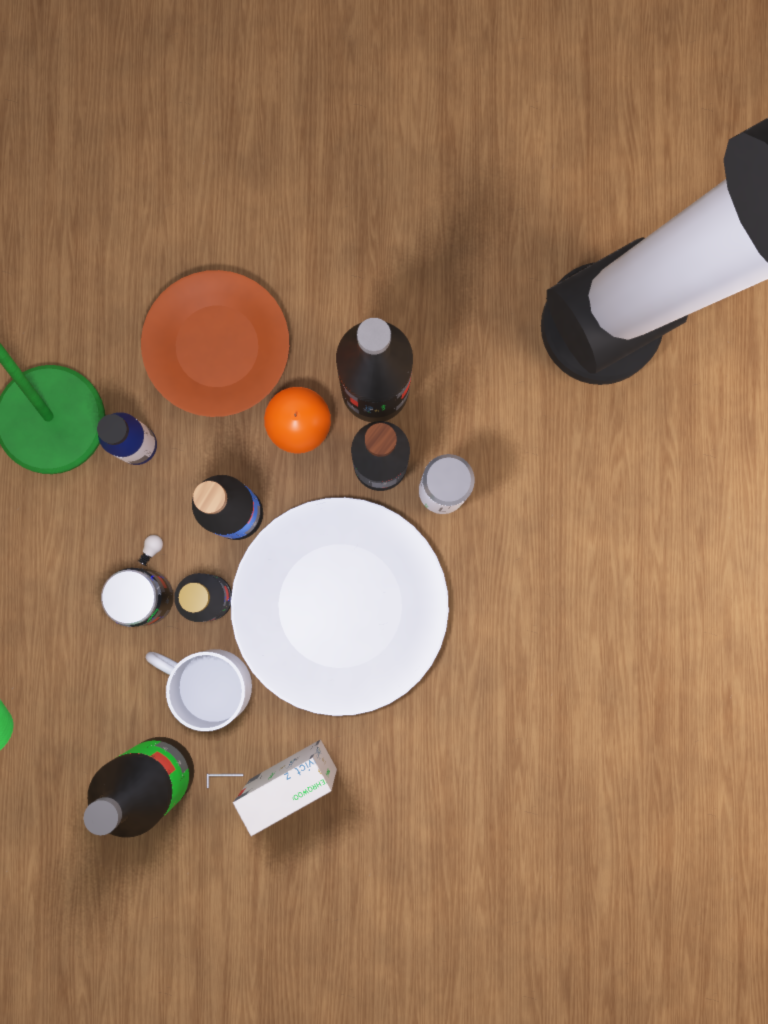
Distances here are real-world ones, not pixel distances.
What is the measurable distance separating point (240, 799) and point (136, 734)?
8.57 inches

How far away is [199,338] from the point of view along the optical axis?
56.96 inches

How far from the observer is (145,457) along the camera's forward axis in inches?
55.67

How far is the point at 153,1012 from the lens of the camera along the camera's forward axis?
1401 millimetres

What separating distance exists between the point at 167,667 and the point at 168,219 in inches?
19.97

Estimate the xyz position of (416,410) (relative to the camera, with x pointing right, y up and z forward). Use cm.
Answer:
(3.7, 11.4, 144.6)

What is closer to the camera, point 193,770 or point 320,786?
point 320,786

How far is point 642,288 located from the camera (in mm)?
1108

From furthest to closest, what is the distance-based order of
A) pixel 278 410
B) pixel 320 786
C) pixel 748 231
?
pixel 278 410 → pixel 320 786 → pixel 748 231

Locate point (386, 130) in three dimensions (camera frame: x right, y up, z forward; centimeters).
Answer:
(0.3, 43.6, 146.8)

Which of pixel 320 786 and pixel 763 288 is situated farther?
pixel 763 288

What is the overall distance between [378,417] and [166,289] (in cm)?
27.9

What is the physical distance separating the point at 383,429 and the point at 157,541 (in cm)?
34.1

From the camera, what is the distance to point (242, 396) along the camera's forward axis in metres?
1.433

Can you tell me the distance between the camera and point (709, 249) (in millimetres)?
921

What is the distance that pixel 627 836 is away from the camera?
1.415m

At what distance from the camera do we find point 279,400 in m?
1.387

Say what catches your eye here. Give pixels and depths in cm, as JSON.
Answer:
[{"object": "bottle", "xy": [138, 788], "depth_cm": 119.8}]
